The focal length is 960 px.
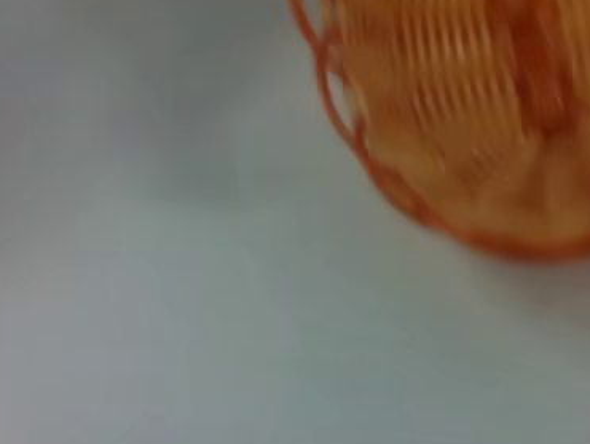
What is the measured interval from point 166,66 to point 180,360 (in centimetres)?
11.4

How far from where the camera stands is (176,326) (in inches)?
12.59

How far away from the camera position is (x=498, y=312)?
28.9 centimetres

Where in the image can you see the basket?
(538,61)

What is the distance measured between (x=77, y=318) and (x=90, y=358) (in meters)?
0.016

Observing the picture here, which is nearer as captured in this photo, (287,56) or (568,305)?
(568,305)

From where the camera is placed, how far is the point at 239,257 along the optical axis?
32.4 centimetres

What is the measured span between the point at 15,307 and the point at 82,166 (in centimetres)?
5.5

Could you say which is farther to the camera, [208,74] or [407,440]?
[208,74]

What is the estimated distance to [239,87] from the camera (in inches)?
13.85

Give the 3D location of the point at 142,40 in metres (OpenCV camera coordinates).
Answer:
(-0.056, -0.067, 0.374)

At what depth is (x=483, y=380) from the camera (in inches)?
11.08

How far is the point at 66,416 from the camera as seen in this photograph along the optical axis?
0.318 metres

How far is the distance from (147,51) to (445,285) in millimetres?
150

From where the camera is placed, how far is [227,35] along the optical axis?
0.363m

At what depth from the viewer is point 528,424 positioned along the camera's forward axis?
0.272 meters

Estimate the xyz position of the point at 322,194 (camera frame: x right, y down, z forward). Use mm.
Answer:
(9, -9, 324)
